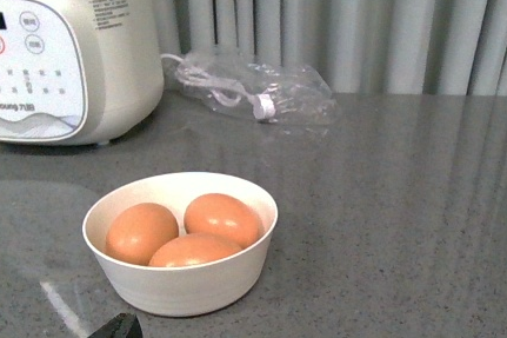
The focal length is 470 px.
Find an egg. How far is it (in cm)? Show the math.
Location: (220, 214)
Opposite edges: (187, 207), (261, 228)
Size in the image = sqrt((261 - 187)^2 + (228 - 207)^2) = 77 px
True size: about 5.3 cm
Distance = focal length * true size / size in the image = 470 * 5.3 / 77 = 32.4 cm
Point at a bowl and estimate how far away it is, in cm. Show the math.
Location: (197, 289)
Opposite edges: (87, 244), (268, 244)
Size in the image = 268 - 87 = 181 px
True size: about 10.5 cm
Distance = focal length * true size / size in the image = 470 * 10.5 / 181 = 27.3 cm
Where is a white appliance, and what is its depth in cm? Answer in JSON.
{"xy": [38, 28], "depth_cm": 40.9}
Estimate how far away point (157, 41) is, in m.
0.555
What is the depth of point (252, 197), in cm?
32.4
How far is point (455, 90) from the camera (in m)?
0.729
